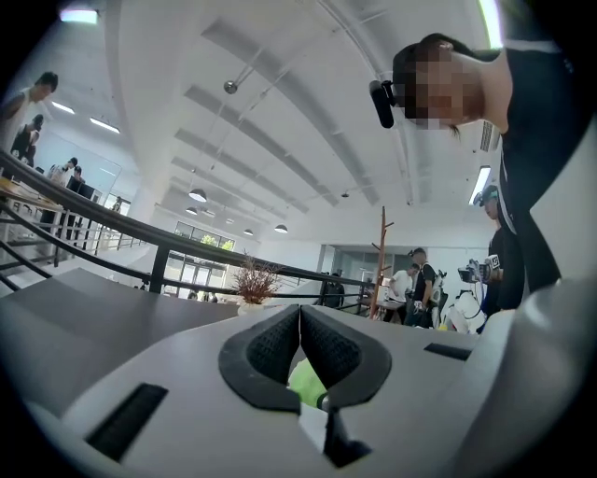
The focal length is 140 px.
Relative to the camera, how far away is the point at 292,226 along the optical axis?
6732 millimetres

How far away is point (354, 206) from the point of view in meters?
5.12

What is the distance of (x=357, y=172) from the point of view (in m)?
3.42

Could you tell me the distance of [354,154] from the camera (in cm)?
288.4

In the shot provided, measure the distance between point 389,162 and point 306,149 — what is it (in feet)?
6.72

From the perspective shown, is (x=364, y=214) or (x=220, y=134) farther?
(x=364, y=214)

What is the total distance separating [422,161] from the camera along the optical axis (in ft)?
7.46

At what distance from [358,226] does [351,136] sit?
9.965ft

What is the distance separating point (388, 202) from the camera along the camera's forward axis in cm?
424.2

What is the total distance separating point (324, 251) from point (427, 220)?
3.75 m

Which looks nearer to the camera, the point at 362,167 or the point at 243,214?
the point at 362,167

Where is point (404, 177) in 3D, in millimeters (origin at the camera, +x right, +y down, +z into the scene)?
(2471, -1406, 2710)

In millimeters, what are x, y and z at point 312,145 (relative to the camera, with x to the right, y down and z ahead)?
(316, -2246, 3053)

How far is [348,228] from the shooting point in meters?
4.99

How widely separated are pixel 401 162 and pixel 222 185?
5996mm

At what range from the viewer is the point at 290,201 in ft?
19.03

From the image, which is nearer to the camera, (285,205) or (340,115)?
(340,115)

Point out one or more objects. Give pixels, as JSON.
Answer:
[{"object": "cabbage", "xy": [305, 383]}]
